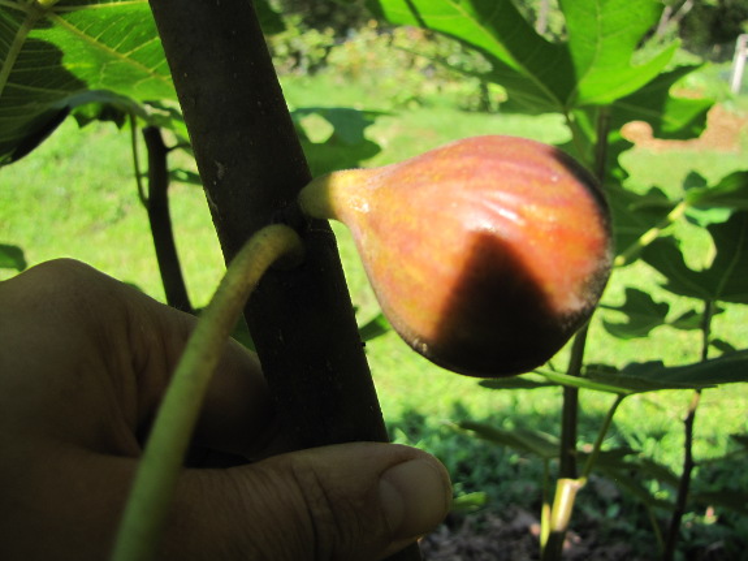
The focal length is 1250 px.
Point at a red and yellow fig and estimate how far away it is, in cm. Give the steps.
Location: (476, 247)
Endpoints: (299, 195), (601, 287)
Apparent size = sqrt((601 - 299)**2 + (287 - 195)**2) = 316 px
Real size ~ 6.2 cm
Distance from the camera = focal length * real size / apparent size = 1250 * 6.2 / 316 = 24.5 cm
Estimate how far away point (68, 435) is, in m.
0.269
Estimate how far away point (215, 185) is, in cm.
26.2
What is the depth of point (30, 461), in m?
0.262
